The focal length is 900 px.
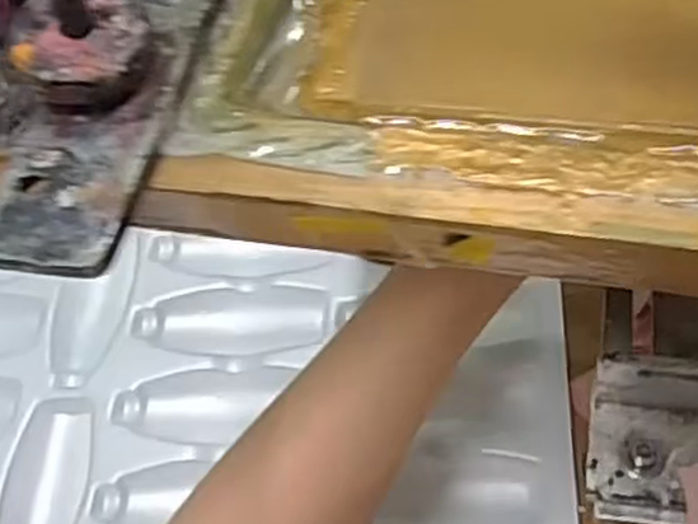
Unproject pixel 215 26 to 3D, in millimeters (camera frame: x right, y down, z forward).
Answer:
(-35, -63, 241)

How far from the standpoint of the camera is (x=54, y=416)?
52.2 centimetres

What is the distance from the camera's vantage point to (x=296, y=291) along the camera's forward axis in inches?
21.11

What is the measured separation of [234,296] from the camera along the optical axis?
542 millimetres

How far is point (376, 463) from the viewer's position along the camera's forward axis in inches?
12.63

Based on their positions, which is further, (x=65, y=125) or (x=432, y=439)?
(x=432, y=439)

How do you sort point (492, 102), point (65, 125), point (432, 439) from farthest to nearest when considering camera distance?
point (432, 439), point (492, 102), point (65, 125)

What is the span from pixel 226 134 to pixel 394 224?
0.157 ft

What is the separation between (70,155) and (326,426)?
0.446 feet

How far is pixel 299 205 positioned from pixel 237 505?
0.142m

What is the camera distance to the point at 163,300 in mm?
547

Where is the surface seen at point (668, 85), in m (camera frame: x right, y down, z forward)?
(0.090, -0.049, 0.240)

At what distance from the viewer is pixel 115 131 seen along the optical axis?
0.720 feet

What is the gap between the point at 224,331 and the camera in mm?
532

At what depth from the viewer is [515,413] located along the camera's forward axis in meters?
0.483

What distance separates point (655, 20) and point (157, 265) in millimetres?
381

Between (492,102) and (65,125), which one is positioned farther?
(492,102)

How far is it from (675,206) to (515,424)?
1.002 ft

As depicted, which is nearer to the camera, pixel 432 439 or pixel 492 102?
pixel 492 102

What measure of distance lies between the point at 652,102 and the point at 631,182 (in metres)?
0.055

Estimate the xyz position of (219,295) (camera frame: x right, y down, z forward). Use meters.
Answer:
(-0.074, 0.019, 0.545)

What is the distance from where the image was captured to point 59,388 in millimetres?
530

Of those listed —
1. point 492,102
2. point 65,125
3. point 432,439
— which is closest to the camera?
point 65,125
